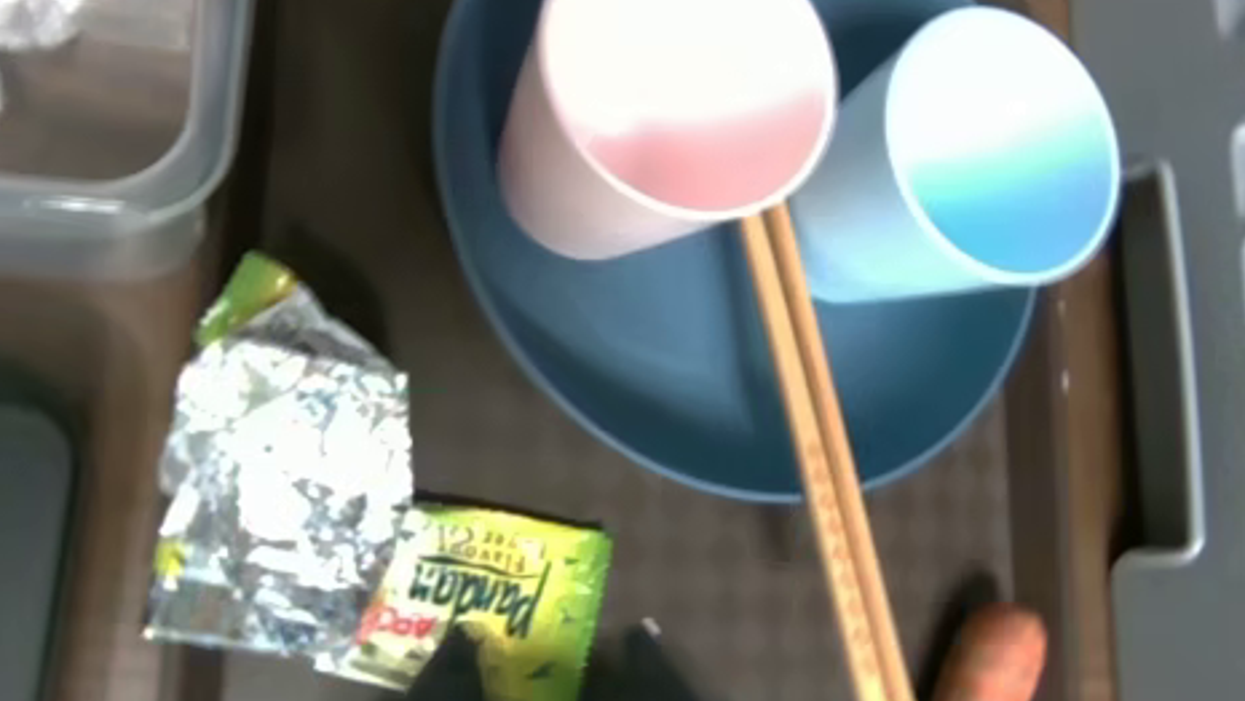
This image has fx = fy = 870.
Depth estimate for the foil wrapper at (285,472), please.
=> Its depth is about 22.5 centimetres.
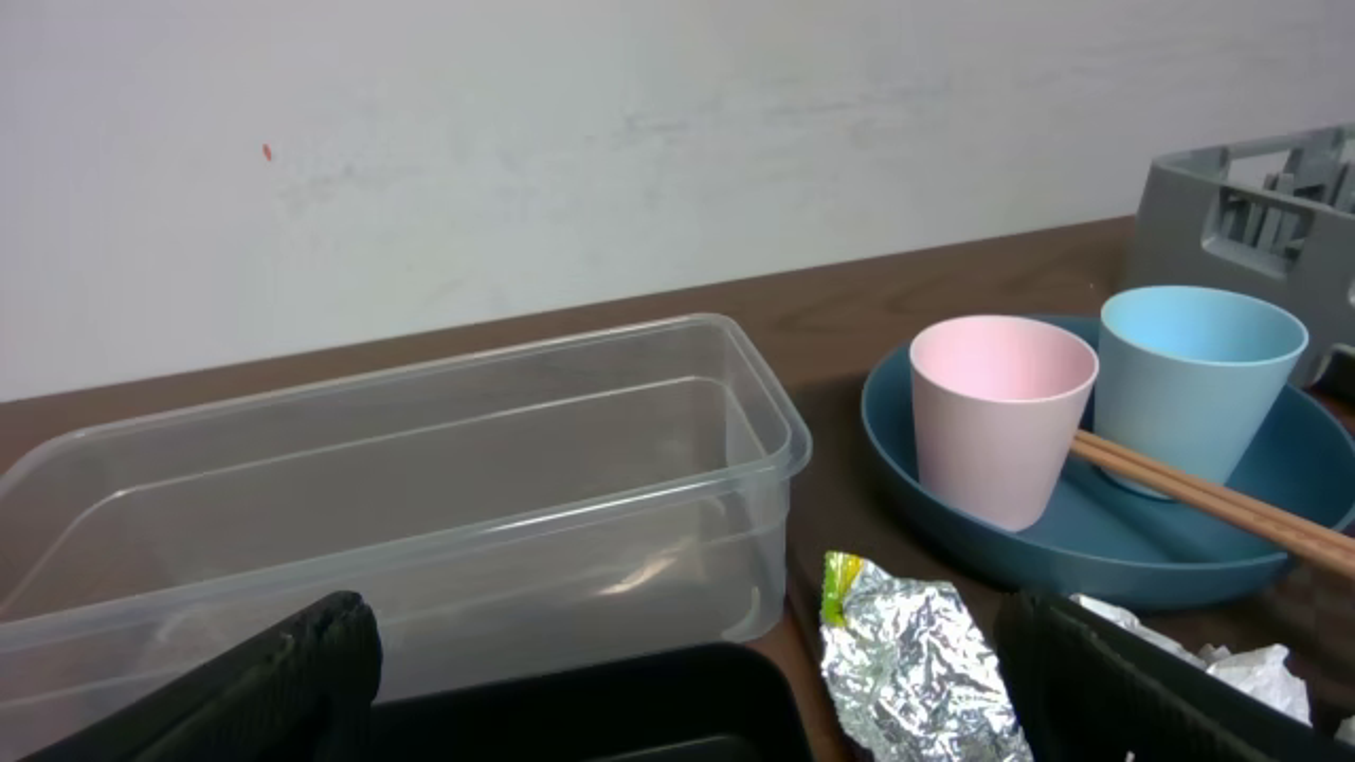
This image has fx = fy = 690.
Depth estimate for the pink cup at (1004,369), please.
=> Its depth is about 31.9 centimetres.
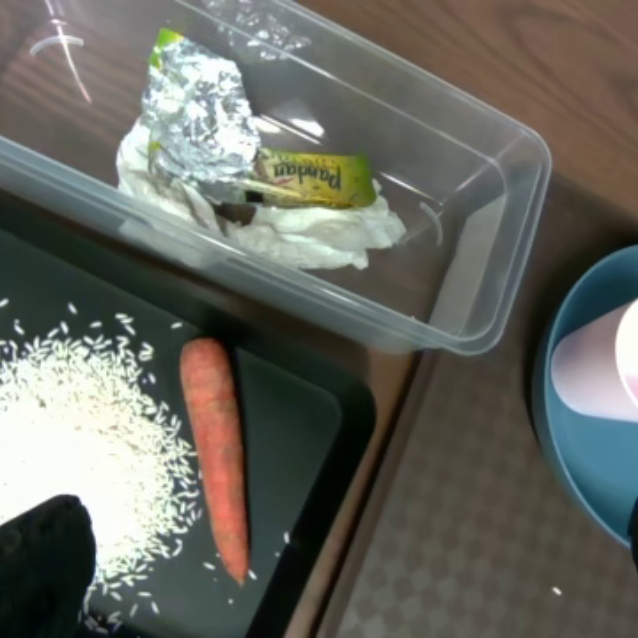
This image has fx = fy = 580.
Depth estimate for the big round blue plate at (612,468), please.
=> Its depth is about 38.6 centimetres.
